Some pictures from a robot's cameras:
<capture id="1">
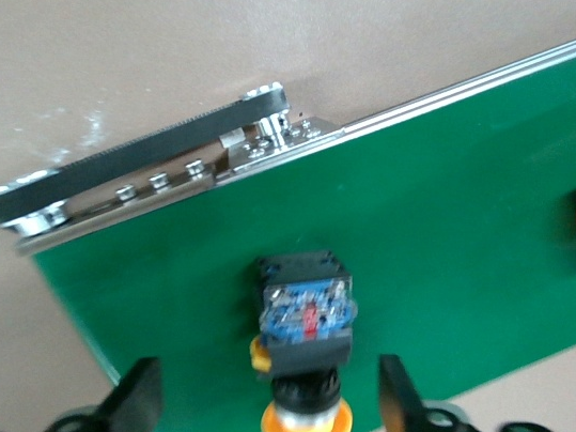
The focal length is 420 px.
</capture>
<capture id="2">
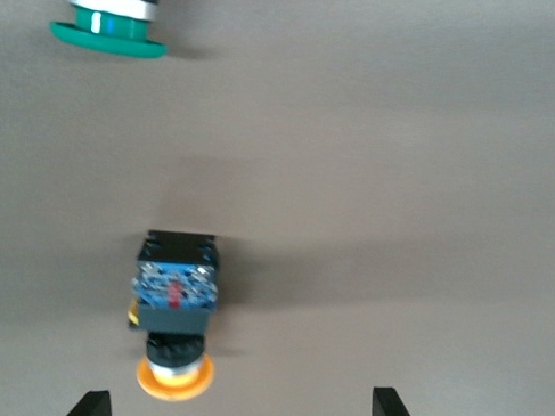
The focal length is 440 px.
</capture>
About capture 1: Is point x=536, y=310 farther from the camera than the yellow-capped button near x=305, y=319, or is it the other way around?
point x=536, y=310
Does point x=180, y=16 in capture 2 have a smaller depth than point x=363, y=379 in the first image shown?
yes
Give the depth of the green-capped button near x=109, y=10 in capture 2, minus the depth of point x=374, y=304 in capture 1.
-4.8 centimeters
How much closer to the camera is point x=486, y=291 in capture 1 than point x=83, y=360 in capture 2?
4.0 centimeters
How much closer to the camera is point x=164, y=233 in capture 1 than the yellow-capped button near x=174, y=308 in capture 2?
2.8 centimeters
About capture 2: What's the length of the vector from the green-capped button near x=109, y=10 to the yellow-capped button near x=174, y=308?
about 11.9 centimeters
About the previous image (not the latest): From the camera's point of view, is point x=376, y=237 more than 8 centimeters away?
yes
